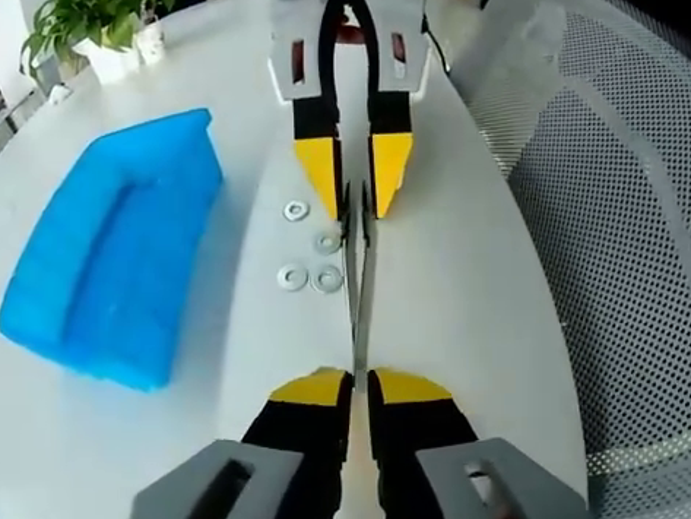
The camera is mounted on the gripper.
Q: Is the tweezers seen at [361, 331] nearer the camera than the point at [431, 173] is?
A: Yes
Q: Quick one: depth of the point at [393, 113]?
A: About 5.4 inches
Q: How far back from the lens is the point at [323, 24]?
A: About 4.9 inches
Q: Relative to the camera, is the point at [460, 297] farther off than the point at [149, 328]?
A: Yes
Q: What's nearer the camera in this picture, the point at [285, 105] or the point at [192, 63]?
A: The point at [285, 105]
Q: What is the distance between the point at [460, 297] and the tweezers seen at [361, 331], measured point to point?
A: About 2.0 inches
